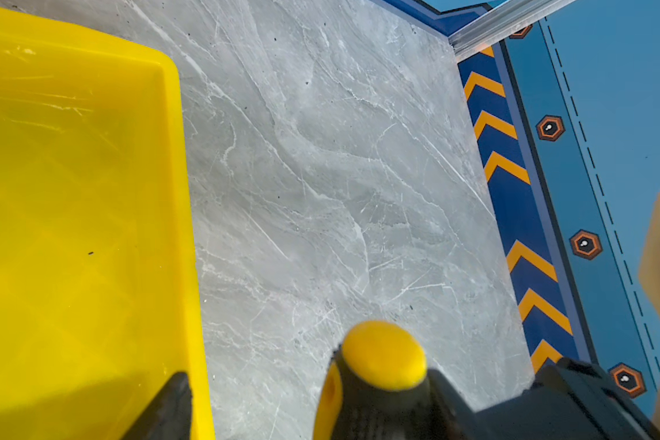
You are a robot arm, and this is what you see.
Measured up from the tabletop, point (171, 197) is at 2.9in.
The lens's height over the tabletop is 11.6in.
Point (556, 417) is 9.5in above the tabletop.
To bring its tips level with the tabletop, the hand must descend 8.4in.
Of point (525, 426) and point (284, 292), point (525, 426) is higher.
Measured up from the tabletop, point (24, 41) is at 2.9in.
